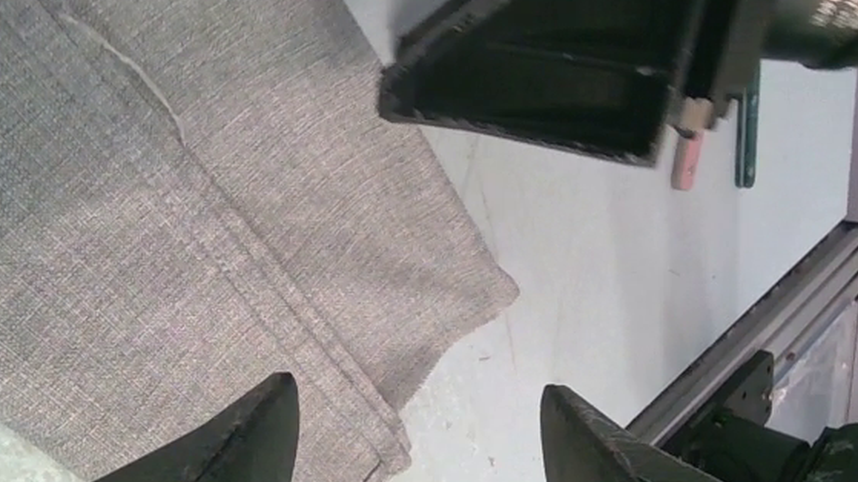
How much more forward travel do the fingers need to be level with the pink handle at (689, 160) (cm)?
24.1 cm

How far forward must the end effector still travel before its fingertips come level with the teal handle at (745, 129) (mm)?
282 mm

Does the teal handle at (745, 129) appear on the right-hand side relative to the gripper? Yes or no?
yes

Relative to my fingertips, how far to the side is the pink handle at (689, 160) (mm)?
right: 159 mm

